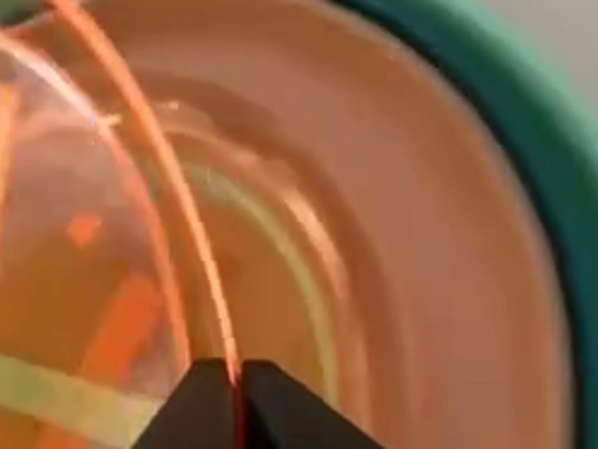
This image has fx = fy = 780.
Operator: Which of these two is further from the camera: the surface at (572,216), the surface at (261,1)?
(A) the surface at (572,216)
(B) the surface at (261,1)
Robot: (B)
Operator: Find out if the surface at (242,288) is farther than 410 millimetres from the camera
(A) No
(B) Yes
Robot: (A)
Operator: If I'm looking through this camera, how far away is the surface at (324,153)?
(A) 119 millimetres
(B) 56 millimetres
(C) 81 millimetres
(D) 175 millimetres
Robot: (D)
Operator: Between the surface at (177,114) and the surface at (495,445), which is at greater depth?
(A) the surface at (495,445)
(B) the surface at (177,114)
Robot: (B)
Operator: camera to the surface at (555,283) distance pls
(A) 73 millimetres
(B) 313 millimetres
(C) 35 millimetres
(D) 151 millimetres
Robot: (D)
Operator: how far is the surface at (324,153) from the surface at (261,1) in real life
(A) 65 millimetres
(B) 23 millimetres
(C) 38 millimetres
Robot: (C)
